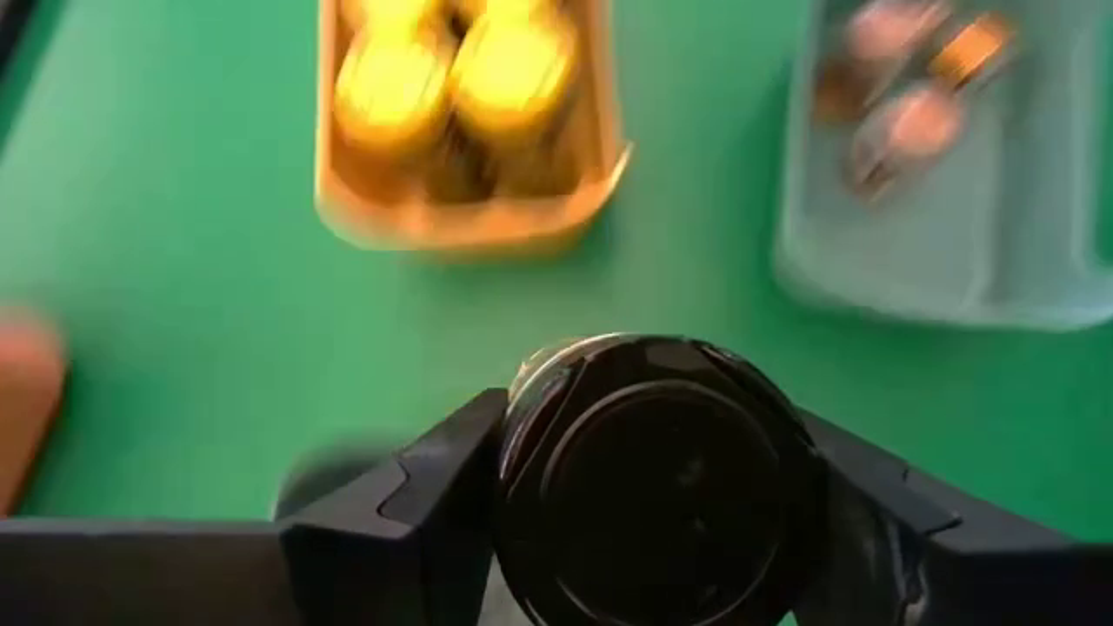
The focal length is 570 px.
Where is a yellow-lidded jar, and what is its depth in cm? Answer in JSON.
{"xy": [392, 106], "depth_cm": 22.9}
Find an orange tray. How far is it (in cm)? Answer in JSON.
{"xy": [505, 225], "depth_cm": 25.4}
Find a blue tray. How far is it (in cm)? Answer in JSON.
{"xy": [971, 253], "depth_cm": 31.1}
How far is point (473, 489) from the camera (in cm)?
8.2
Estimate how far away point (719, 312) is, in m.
0.320
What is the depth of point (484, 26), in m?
0.233
